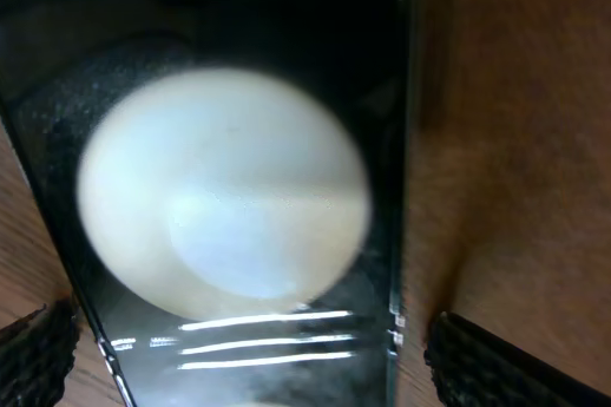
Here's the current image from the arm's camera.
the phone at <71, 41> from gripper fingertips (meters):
0.075
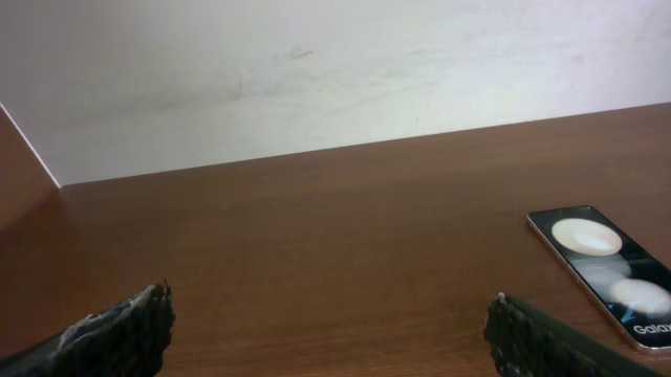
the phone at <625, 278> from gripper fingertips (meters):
0.312
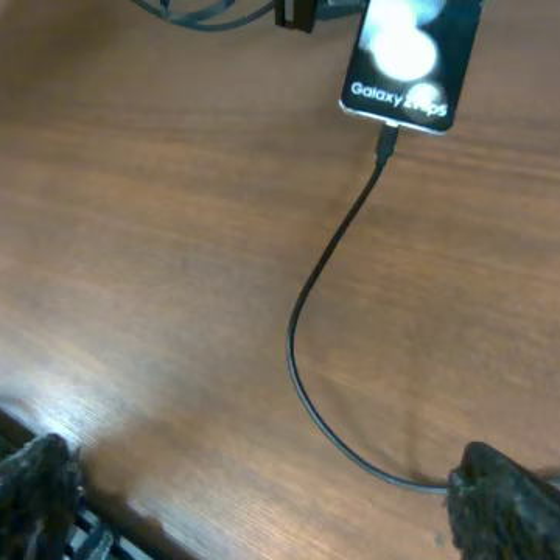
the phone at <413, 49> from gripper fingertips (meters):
0.285
